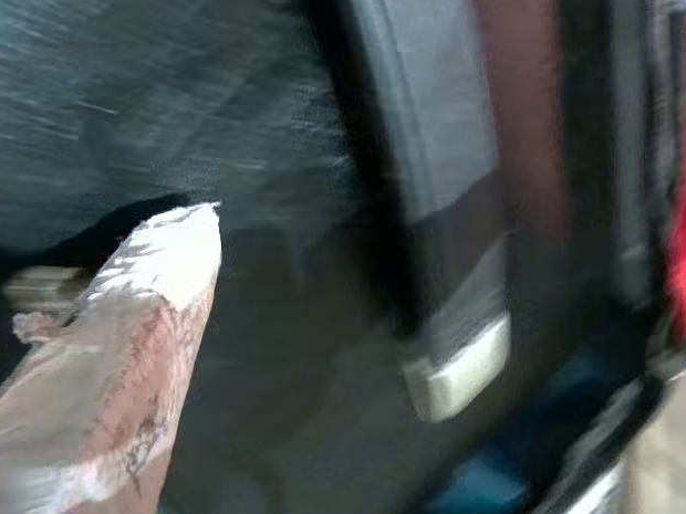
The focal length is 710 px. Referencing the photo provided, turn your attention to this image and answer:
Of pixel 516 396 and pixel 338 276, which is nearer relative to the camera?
pixel 338 276

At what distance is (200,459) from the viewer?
176 millimetres

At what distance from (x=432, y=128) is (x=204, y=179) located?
0.05 metres

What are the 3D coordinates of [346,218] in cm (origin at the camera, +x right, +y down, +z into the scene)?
(0.1, -0.9, 17.3)

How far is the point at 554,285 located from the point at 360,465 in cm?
9.0

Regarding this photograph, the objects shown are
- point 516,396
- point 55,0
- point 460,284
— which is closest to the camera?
point 55,0

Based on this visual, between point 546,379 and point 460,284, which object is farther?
point 546,379

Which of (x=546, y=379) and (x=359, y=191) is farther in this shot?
(x=546, y=379)

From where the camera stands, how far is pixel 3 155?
12.4 centimetres

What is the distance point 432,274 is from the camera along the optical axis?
182 millimetres

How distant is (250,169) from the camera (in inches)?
6.00

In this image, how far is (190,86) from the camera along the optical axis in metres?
0.14

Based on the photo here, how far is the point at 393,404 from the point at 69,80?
0.418 feet

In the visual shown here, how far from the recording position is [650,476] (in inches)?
22.42

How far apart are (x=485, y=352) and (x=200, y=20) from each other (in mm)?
134

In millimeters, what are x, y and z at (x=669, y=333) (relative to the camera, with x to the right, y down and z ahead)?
(129, 30, 267)

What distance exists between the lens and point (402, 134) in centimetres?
15.7

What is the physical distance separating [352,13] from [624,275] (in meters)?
0.17

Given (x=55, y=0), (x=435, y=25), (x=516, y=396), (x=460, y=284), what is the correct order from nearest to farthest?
(x=55, y=0)
(x=435, y=25)
(x=460, y=284)
(x=516, y=396)

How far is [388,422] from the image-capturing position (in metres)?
0.21

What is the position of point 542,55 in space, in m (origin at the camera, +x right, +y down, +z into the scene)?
(0.055, -0.056, 0.193)

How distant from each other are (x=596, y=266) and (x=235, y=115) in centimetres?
16.0

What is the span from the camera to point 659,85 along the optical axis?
8.37 inches
